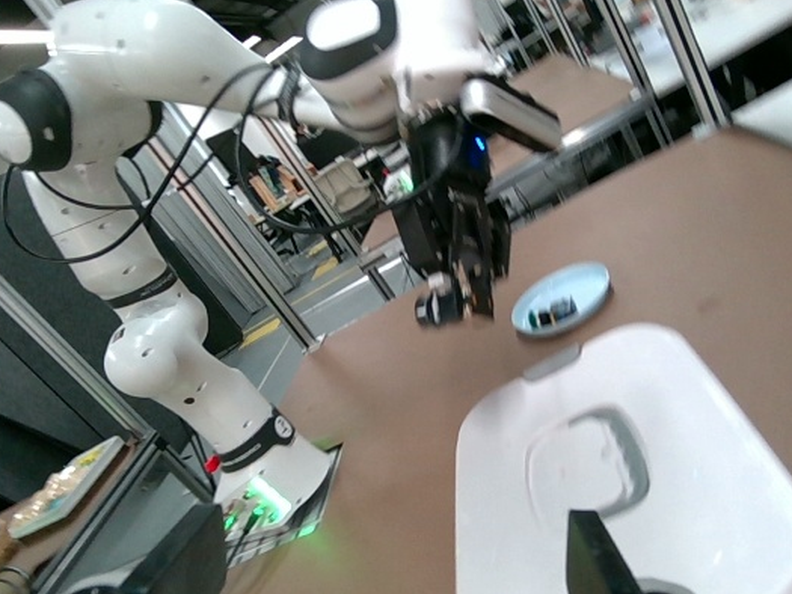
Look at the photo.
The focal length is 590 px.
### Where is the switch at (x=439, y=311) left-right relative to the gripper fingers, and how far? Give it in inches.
right: 0.6

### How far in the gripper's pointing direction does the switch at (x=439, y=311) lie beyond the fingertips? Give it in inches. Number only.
15.5

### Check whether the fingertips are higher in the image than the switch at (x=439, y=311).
no

